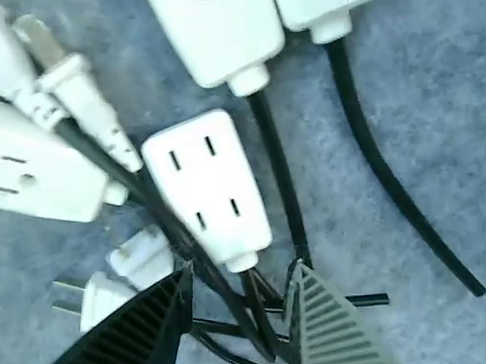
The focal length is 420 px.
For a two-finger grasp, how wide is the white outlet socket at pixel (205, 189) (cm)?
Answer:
about 2.8 cm
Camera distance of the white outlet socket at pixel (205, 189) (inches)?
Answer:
about 5.2 in
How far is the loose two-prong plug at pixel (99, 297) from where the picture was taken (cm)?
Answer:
about 16.9 cm
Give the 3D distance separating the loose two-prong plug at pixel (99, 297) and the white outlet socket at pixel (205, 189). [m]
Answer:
about 0.070 m
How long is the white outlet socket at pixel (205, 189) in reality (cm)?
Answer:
about 4.8 cm
